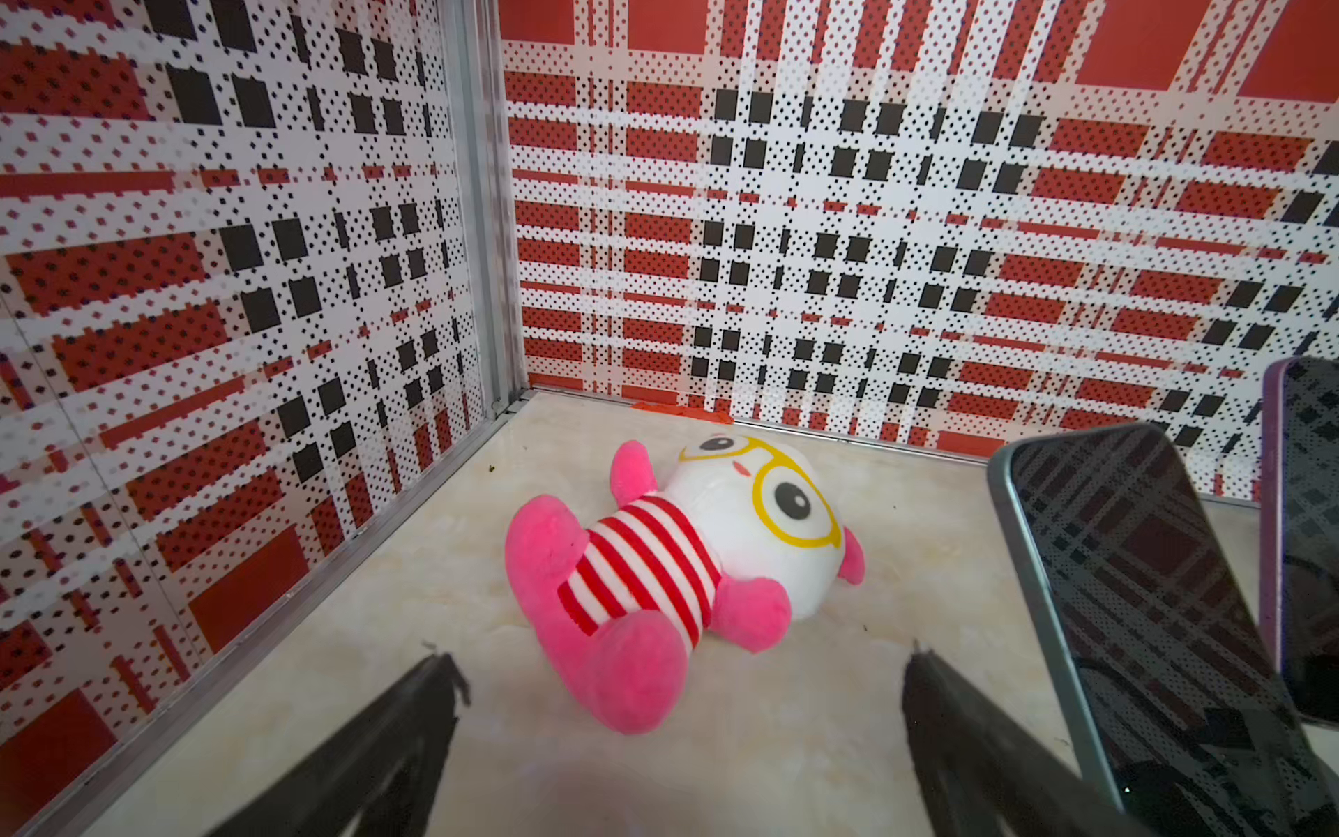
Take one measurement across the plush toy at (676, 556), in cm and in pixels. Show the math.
Actual size ≈ 16.7 cm
Opposite edges: (543, 648), (807, 467)
Size in pixels = √((807 − 543)² + (648 − 467)²) = 320 px
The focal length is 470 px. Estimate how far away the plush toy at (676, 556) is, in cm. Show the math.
Distance = focal length × actual size / size in pixels = 470 × 16.7 / 320 = 24.5 cm
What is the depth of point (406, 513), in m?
0.361
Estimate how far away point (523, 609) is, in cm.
22.5
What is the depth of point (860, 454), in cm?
45.8
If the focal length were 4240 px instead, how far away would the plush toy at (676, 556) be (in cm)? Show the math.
Distance = focal length × actual size / size in pixels = 4240 × 16.7 / 320 = 221.3 cm
